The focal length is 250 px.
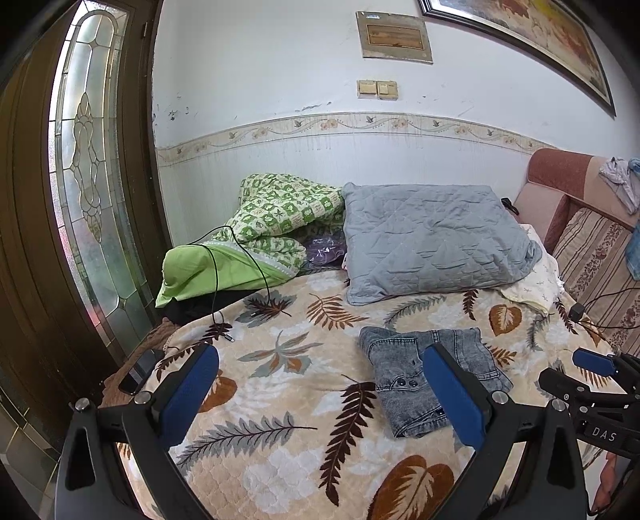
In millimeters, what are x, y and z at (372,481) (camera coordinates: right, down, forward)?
(71, 273, 236)

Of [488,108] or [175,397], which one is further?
[488,108]

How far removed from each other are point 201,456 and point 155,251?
38.43 inches

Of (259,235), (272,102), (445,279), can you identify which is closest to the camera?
(445,279)

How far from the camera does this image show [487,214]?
2.106 ft

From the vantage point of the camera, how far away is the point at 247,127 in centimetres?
89.1

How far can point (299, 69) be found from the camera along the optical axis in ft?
2.50

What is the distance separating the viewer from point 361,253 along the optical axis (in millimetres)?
665

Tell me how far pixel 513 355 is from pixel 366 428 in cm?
36.2

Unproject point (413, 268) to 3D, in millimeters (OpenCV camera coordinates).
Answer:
(248, -20, 614)

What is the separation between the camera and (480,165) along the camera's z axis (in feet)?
2.86

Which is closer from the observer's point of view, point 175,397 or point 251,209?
point 175,397

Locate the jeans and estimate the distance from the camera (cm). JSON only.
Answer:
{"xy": [404, 361], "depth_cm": 39.7}

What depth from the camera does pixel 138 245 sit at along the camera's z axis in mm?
836

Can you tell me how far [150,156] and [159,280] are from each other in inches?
22.95

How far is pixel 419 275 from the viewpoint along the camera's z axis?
613 mm

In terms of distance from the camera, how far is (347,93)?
0.81 metres

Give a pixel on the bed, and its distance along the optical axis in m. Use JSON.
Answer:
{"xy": [280, 448], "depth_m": 0.290}

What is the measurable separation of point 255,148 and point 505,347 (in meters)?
1.11
